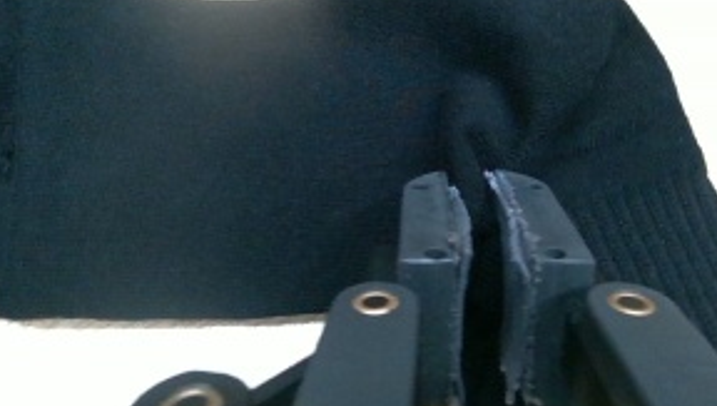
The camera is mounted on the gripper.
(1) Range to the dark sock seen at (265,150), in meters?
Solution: ~0.150 m
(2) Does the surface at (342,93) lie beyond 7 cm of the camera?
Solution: yes
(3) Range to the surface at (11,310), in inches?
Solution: ~5.5 in
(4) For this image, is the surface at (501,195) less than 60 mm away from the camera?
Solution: no
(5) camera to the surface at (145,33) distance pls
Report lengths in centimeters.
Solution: ~17.1 cm
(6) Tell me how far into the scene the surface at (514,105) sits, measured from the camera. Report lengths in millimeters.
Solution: ~142 mm
